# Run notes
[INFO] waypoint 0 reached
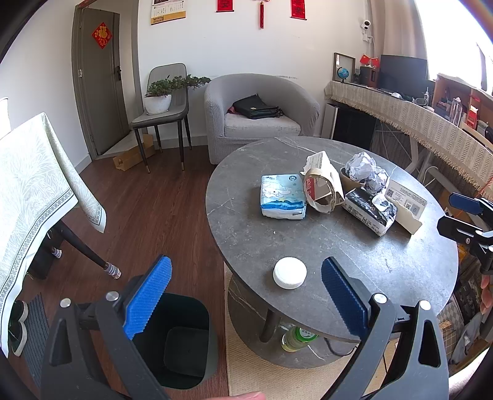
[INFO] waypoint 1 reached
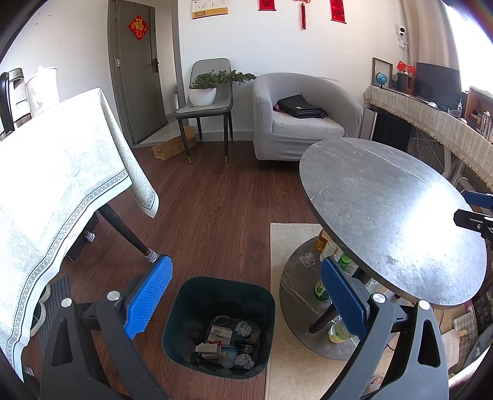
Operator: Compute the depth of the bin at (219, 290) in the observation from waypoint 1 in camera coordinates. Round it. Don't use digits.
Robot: seventeen inches
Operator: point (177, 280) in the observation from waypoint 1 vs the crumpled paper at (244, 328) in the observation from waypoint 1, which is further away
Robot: point (177, 280) in the observation from waypoint 1
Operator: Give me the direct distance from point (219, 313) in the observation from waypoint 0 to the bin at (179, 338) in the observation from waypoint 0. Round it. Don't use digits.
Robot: seven inches
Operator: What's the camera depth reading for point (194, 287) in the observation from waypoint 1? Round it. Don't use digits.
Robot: seventeen inches
